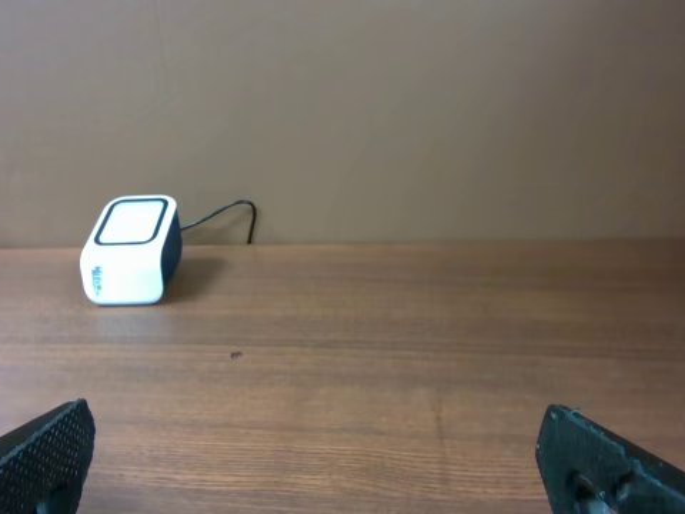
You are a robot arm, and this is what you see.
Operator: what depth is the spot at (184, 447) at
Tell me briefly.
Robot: Depth: 32.0 cm.
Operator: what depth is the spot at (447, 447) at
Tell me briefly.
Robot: Depth: 32.1 cm.
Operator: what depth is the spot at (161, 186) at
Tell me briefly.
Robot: Depth: 60.9 cm.
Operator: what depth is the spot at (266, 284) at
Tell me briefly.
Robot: Depth: 53.4 cm.
